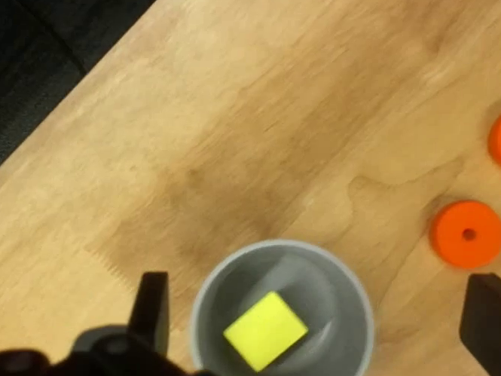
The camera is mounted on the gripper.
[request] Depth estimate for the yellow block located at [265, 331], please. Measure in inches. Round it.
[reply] 11 in
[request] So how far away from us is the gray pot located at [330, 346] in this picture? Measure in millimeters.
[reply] 299 mm
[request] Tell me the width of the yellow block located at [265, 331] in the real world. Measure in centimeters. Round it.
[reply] 4 cm
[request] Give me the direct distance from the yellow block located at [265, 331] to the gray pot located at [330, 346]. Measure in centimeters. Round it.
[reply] 4 cm
